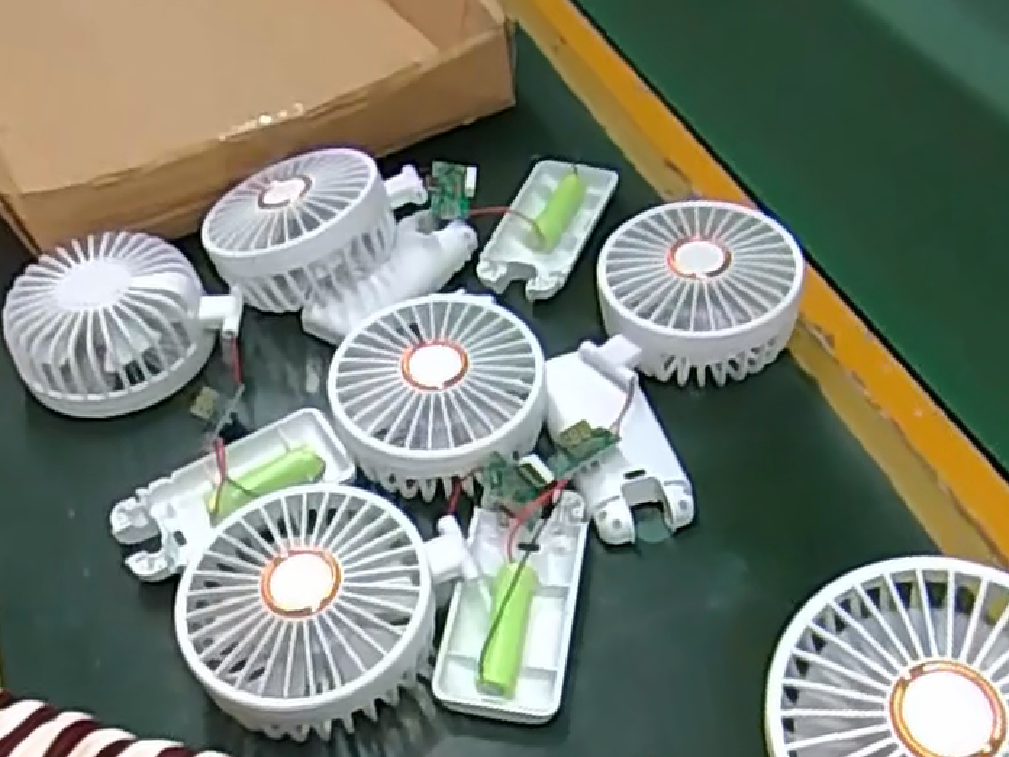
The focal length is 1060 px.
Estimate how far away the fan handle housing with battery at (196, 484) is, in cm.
43.0
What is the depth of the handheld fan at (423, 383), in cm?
43.4
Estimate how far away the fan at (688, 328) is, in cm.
44.8
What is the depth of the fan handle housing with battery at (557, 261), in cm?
53.0
